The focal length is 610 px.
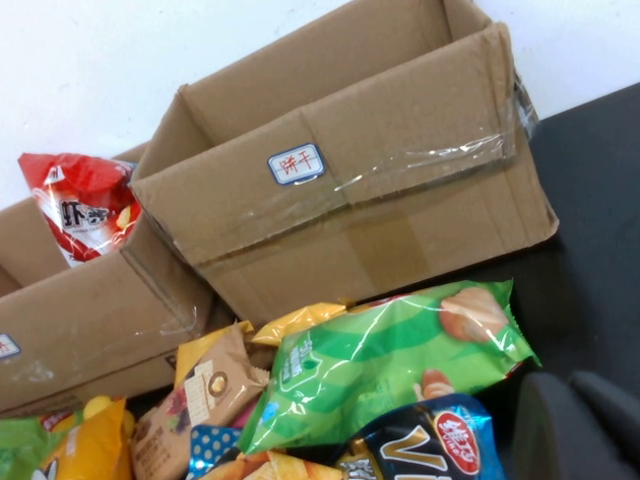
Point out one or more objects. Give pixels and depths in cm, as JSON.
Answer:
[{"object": "green bag", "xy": [391, 362], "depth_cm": 38.2}]

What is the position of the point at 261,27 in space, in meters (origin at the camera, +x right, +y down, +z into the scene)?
(-0.057, -0.206, 0.605)

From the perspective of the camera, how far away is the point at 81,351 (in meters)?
0.530

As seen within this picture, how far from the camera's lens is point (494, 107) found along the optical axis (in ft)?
1.306

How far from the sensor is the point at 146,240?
49.2 cm

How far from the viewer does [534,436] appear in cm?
10.5

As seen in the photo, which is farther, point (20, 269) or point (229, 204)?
point (20, 269)

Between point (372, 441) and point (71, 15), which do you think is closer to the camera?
point (372, 441)

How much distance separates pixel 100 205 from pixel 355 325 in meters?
0.322

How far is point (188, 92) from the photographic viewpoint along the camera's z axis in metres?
0.604

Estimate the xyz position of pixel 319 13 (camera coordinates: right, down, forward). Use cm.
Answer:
(-0.1, -21.8, 60.3)

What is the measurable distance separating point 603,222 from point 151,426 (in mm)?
368

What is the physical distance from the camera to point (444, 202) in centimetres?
45.4

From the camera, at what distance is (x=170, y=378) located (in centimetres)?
56.4

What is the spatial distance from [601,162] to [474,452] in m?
0.297

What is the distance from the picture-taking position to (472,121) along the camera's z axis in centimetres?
40.6

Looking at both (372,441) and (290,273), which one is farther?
(290,273)

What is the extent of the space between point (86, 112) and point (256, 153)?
0.286 meters
